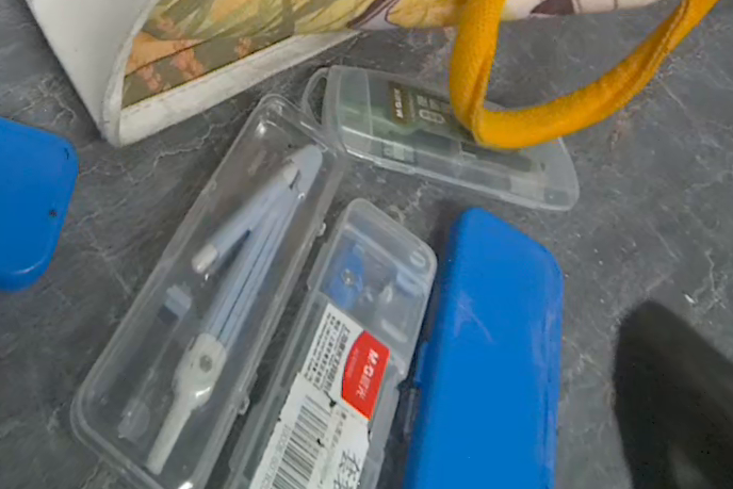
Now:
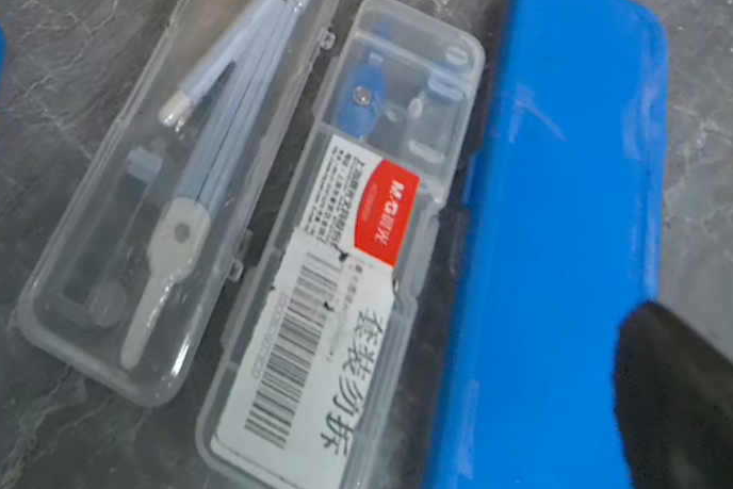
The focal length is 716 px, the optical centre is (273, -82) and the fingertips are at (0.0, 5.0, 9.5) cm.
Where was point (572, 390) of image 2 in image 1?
out of view
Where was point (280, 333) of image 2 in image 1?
[284, 459]
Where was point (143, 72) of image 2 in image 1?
[182, 224]
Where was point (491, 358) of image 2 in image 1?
out of view
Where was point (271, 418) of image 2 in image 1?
out of view
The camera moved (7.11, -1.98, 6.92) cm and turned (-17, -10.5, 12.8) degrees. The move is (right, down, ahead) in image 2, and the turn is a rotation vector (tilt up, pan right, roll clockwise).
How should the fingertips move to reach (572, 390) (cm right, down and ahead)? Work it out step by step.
In image 1: out of view, so can't triangulate
Depth by eye ≈ 17.8 cm
Right of the camera ≈ 7.5 cm
Down from the camera ≈ 11.0 cm
Offset = (right, down, depth) - fingertips = (7.5, 11.0, 17.8) - (0.0, 5.0, 9.5) = (7.5, 6.0, 8.3) cm
Between the fingers? no
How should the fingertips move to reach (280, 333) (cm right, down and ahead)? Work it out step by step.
In image 1: (284, 459)
Lens distortion: small
With the camera's turn undone = (284, 459) rotated by (17, 10.5, -12.8) degrees = (489, 165)
Disparity in x = 489 - 280 = 209 px
Pixels from centre = 489 - 273 = 216 px
Depth = (focal length × move right - pixels from centre × move ahead) / disparity = (716 × 7.11 - 216 × 6.92) / 209 = (5090.76 - 1494.72) / 209 = 3596.04 / 209 = 17.2 cm
Right of the camera ≈ 0.2 cm
Down from the camera ≈ 9.4 cm
Offset = (right, down, depth) - fingertips = (0.2, 9.4, 17.2) - (0.0, 5.0, 9.5) = (0.2, 4.4, 7.7) cm
Between the fingers? no
